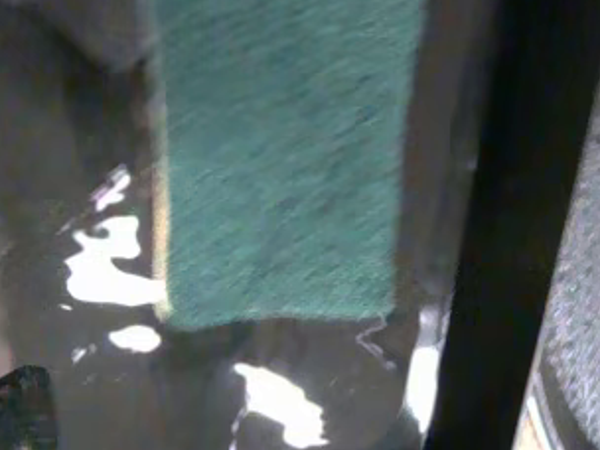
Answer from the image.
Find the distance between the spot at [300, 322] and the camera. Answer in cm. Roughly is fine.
about 19 centimeters
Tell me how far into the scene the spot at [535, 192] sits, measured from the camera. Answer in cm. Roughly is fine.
about 15 centimeters
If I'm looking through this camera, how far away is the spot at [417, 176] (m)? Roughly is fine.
about 0.17 meters
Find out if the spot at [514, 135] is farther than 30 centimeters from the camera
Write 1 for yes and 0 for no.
0
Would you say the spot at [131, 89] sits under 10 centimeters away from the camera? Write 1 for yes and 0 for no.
0
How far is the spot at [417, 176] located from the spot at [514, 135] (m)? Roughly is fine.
about 0.03 meters
